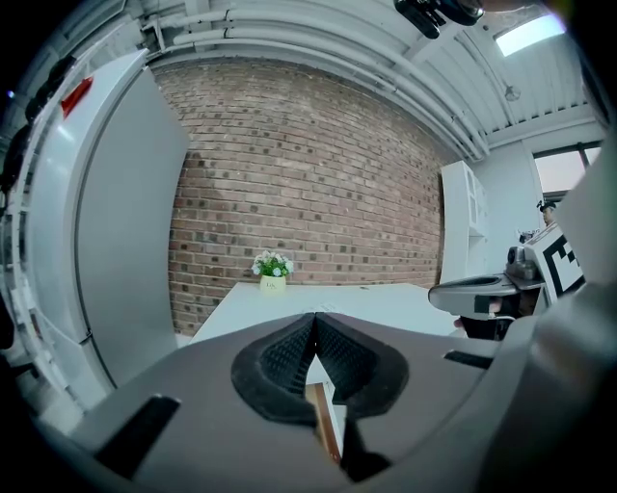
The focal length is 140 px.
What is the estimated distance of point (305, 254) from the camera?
813mm

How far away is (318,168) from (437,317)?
0.96 meters

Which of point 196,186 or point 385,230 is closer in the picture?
point 196,186

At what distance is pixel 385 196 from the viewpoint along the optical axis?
3.148 ft

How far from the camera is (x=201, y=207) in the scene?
642 millimetres

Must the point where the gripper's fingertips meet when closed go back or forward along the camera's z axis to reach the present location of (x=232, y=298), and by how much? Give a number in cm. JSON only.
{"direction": "forward", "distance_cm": 40.3}

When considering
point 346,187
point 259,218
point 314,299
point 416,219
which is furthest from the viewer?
point 416,219

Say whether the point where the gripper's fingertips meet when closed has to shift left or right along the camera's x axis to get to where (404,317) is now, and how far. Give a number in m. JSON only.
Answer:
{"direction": "right", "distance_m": 0.355}

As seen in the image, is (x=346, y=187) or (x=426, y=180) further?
(x=426, y=180)

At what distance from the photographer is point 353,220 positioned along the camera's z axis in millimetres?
890

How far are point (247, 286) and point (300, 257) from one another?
31.9cm

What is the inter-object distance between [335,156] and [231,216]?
2.363 ft

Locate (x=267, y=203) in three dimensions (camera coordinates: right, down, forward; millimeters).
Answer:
(-221, -222, 740)

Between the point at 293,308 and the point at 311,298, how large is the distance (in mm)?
146

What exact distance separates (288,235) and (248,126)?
694 millimetres

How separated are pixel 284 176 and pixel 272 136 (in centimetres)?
27.0

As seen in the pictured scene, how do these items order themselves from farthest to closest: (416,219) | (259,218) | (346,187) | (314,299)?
(416,219), (346,187), (259,218), (314,299)

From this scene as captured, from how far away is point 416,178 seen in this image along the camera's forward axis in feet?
3.50

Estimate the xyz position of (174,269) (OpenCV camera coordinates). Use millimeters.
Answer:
(-723, 129, 614)

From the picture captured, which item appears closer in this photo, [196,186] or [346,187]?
[196,186]

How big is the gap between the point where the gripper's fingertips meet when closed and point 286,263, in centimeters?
53.4

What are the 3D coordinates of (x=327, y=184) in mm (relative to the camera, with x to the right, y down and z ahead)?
(108, -365, 828)

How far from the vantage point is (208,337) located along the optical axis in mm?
264

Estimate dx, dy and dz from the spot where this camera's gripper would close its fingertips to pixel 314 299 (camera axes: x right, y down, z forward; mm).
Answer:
(16, 185, 498)

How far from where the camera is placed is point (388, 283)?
100.4 centimetres

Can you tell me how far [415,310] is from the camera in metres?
0.52

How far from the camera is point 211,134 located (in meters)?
0.62
